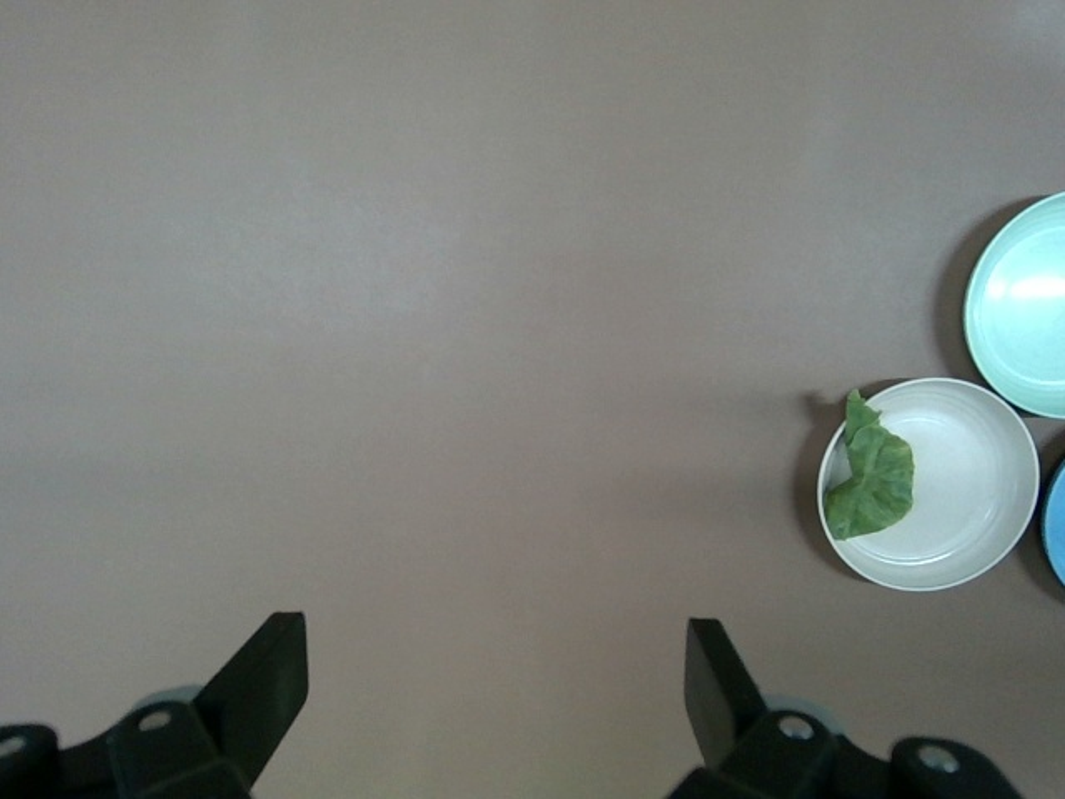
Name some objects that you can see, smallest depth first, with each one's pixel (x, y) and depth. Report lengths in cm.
- mint green plate: [1014, 310], 57.0 cm
- green leaf: [877, 495], 58.9 cm
- white plate: [977, 473], 59.1 cm

